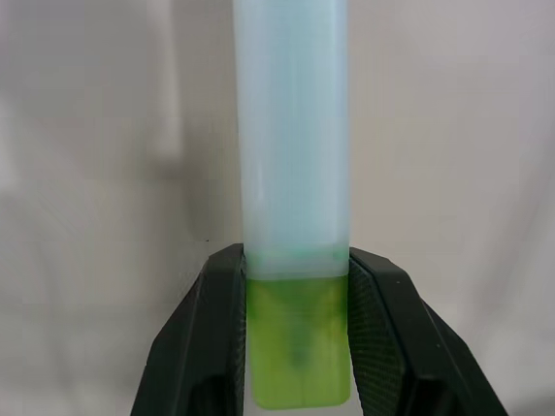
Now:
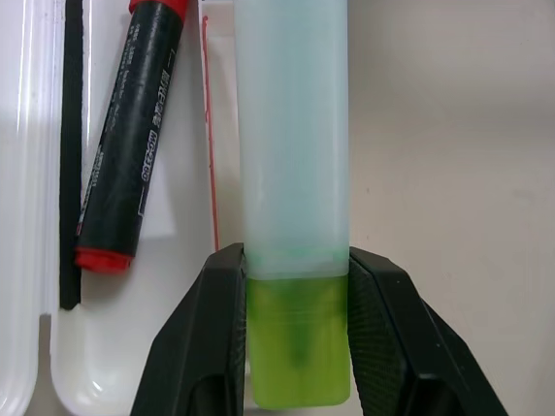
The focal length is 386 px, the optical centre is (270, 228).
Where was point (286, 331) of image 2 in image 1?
moved
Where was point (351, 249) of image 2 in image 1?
on the gripper
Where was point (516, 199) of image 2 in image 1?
out of view
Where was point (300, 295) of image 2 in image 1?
moved
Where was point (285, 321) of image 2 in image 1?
moved
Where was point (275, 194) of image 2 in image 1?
moved
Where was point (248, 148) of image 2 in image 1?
moved
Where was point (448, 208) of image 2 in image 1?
out of view
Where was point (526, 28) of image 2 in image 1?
out of view
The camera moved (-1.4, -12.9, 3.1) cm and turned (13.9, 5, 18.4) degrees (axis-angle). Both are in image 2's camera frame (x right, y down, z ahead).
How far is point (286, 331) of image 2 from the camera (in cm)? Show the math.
In image 1: it moved, so can't triangulate
Depth ≈ 9.1 cm
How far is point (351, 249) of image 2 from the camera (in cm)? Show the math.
In image 1: it moves with the camera, so can't triangulate
Depth ≈ 9.6 cm
